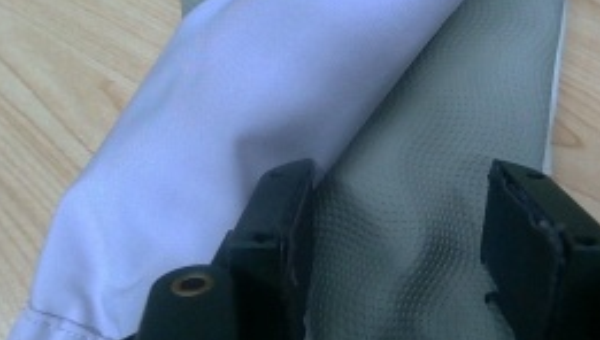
| estimated depth of the point at (x=559, y=145) | 12.9 cm. |
| the point at (x=196, y=125) to the point at (x=541, y=56) dist | 8.8 cm. |
| distance from camera to the point at (x=196, y=125) | 8.9 cm. |
| camera-to-point at (x=21, y=58) distance | 16.0 cm. |
| nearer the camera, the point at (x=516, y=159) or the point at (x=231, y=281) | The point at (x=231, y=281). |
| est. distance the point at (x=516, y=159) to the point at (x=212, y=237) | 6.7 cm. |
| lens-to-point at (x=541, y=56) distance | 12.2 cm. |
| camera-to-point at (x=212, y=237) distance | 8.4 cm. |
